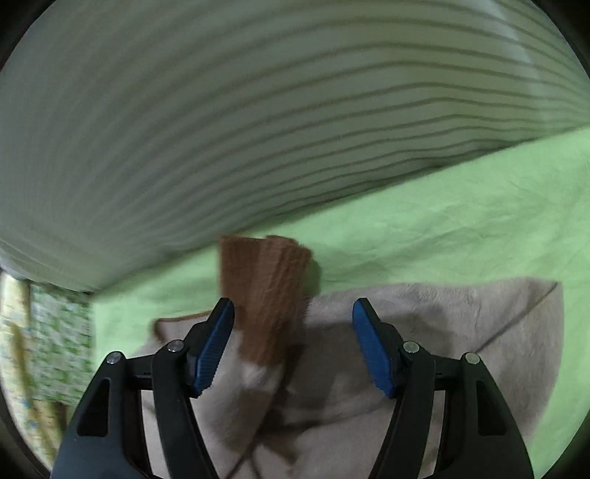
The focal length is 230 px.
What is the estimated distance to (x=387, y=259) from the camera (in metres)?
0.138

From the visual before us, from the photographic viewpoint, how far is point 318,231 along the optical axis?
6.06 inches

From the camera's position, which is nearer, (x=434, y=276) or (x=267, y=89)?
(x=267, y=89)

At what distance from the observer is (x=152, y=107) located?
76mm

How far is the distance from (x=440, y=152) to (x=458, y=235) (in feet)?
0.182

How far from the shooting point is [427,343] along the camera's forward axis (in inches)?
4.35

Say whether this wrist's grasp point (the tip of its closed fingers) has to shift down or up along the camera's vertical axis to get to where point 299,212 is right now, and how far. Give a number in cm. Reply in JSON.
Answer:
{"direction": "up", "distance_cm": 5.8}

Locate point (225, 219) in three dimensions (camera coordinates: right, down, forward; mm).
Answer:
(-50, -17, 162)

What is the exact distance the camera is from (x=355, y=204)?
5.75 inches

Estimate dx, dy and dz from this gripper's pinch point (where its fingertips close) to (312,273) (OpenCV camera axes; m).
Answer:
(0.012, -0.016, 0.025)

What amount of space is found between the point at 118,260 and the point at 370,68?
0.288 m

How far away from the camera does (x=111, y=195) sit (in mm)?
117

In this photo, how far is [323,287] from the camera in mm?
153

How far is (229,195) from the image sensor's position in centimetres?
14.0

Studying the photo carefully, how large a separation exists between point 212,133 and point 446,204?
14.4cm

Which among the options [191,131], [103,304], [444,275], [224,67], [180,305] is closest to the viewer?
[224,67]

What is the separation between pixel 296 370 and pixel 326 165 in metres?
0.133

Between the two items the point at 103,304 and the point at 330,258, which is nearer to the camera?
the point at 330,258

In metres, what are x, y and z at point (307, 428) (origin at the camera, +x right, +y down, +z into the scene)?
(0.010, 0.130, 0.120)

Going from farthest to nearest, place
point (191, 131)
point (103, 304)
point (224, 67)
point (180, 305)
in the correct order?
point (103, 304) > point (180, 305) > point (191, 131) > point (224, 67)

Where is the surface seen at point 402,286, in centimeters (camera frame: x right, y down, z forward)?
(6.9, 2.8, 13.1)

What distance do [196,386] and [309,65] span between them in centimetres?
12.8

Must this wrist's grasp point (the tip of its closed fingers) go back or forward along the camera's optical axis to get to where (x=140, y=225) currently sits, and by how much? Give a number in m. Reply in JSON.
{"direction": "forward", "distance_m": 0.024}

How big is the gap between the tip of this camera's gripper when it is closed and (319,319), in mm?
27

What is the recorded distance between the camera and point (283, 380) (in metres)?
0.138

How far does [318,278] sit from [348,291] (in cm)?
2.3

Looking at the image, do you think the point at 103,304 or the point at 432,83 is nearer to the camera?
the point at 432,83
